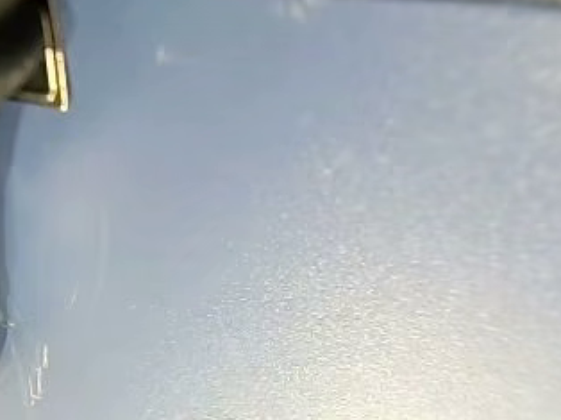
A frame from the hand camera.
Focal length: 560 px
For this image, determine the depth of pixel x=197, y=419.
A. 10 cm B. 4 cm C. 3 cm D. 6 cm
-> A. 10 cm
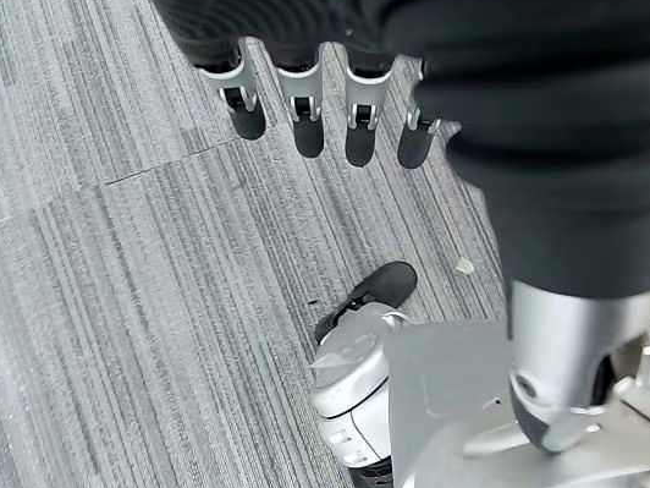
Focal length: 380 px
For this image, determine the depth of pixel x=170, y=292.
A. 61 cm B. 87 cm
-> A. 61 cm
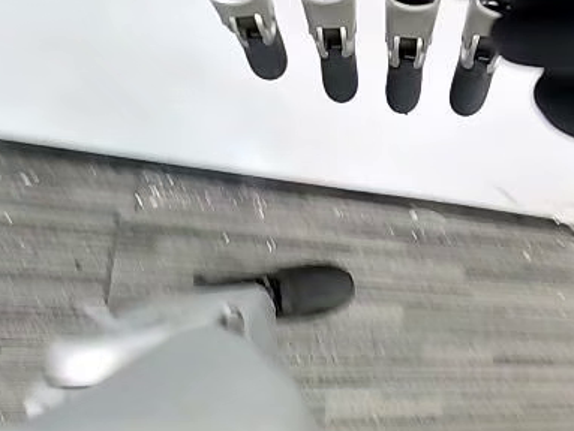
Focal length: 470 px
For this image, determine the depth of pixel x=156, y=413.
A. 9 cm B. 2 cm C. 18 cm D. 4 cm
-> C. 18 cm
